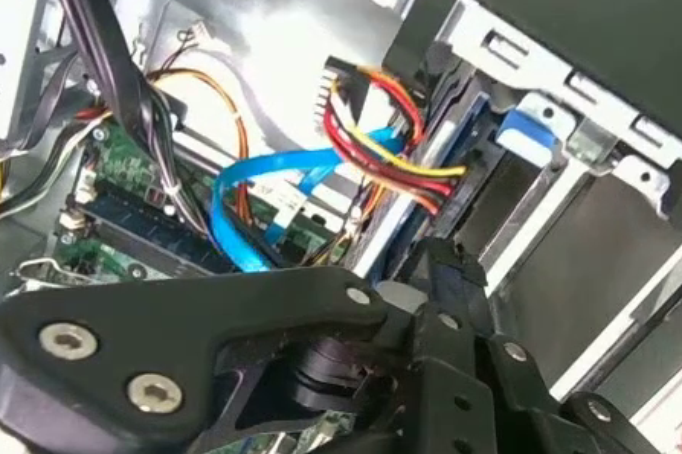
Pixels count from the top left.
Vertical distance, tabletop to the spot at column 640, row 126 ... 0.171 m
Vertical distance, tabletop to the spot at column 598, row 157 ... 0.153 m
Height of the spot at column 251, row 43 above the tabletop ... 0.000 m
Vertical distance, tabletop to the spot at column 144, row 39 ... 0.057 m
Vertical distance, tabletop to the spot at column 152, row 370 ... 0.278 m
